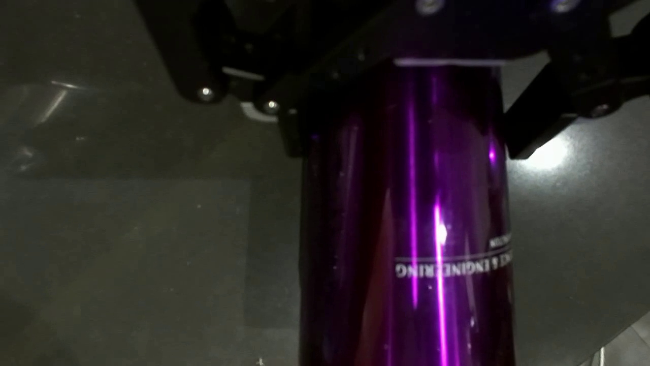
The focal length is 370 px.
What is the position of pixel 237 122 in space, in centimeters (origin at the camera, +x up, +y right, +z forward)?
(3.0, -4.2, 17.7)

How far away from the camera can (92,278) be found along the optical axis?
208mm

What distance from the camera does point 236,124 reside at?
17.7 centimetres

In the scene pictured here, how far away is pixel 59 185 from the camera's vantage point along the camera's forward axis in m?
0.182

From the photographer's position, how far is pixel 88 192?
185 millimetres

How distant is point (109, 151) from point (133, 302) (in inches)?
3.70

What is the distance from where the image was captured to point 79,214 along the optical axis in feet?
0.623

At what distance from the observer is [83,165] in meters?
0.179

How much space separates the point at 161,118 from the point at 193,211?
0.051m

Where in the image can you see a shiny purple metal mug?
(446,315)

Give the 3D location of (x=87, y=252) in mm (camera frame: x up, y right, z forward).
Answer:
(-36, -128, 200)

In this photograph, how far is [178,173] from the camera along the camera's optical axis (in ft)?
0.609

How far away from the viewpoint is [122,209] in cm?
19.1

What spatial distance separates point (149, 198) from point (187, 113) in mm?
51
